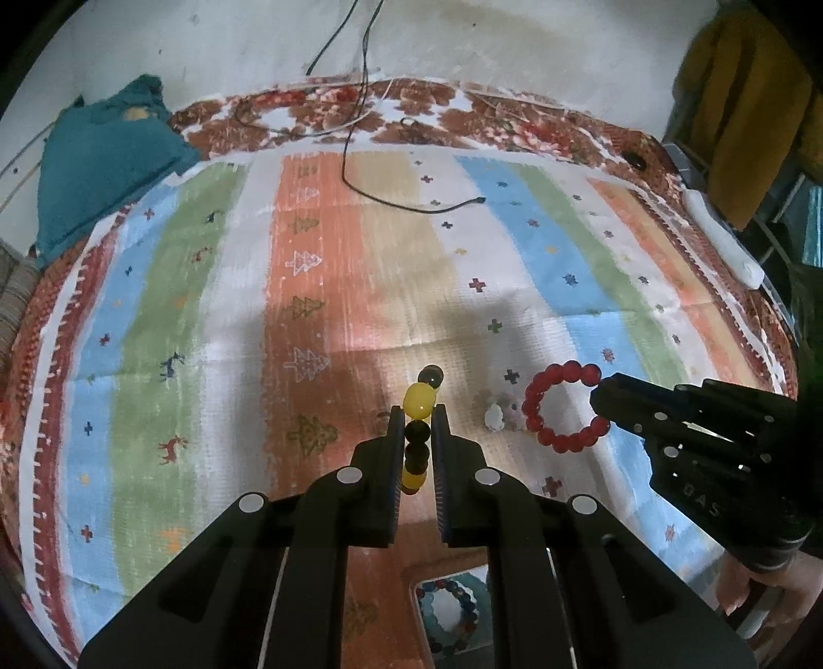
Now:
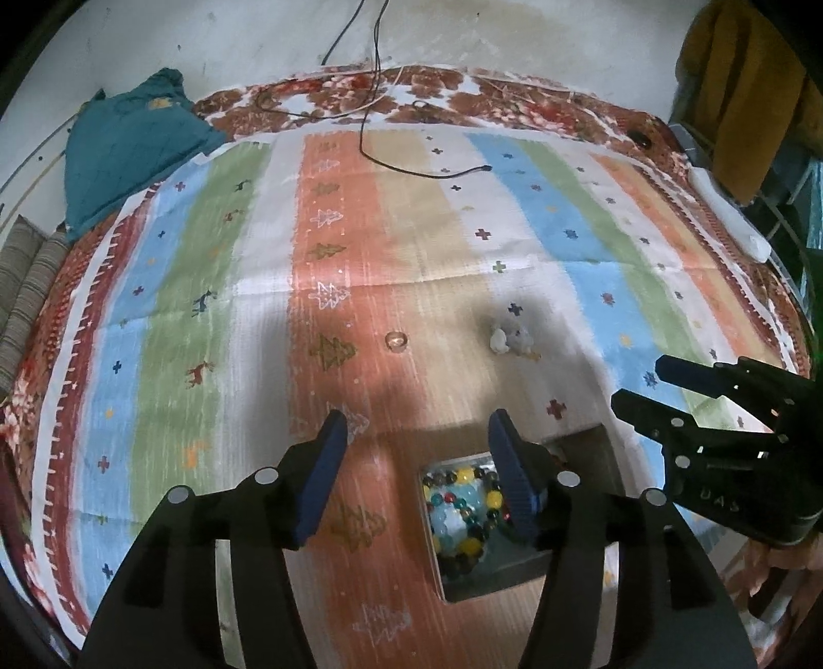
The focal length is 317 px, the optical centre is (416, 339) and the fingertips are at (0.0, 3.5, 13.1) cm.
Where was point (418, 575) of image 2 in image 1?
[412, 654]
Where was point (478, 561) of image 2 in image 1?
[471, 637]
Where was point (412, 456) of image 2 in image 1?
[402, 549]
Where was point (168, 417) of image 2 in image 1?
[145, 494]
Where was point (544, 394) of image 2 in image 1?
[541, 474]
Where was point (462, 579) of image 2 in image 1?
[456, 654]
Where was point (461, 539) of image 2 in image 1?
[453, 623]
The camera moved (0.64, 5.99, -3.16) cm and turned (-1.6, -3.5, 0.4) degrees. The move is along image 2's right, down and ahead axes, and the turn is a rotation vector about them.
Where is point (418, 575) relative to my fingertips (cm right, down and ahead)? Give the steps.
Match in image 1: (412, 654)
Lens distortion: too large to triangulate
Depth by eye ≈ 18.6 cm
Right of the camera ≈ 0.2 cm
Down from the camera ≈ 17.4 cm
Offset = (right, down, depth) - fingertips = (0.2, 17.4, 18.6) - (0.0, 3.5, 13.1) = (0.2, 13.9, 5.5) cm
Is that point where the fingertips would close? no
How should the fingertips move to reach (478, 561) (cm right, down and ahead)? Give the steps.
Match in image 1: (471, 637)
Lens distortion: too large to triangulate
Depth by eye ≈ 19.3 cm
Right of the camera ≈ 4.7 cm
Down from the camera ≈ 16.8 cm
Offset = (right, down, depth) - fingertips = (4.7, 16.8, 19.3) - (0.0, 3.5, 13.1) = (4.7, 13.3, 6.2) cm
Is that point where the fingertips would close? no
